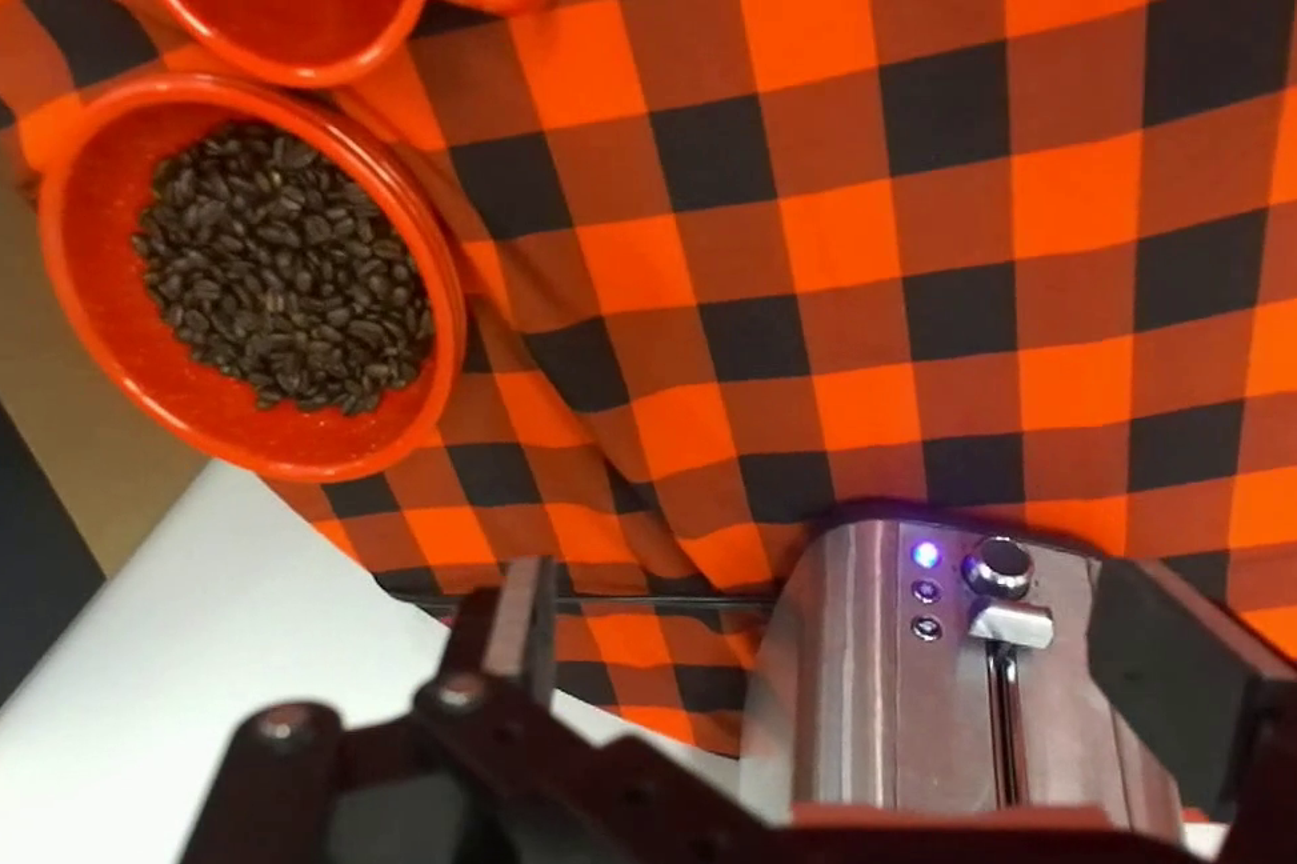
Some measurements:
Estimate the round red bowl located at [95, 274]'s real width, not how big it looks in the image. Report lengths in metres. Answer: Approximately 0.164 metres.
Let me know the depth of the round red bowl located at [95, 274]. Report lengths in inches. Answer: The depth is 15.4 inches.
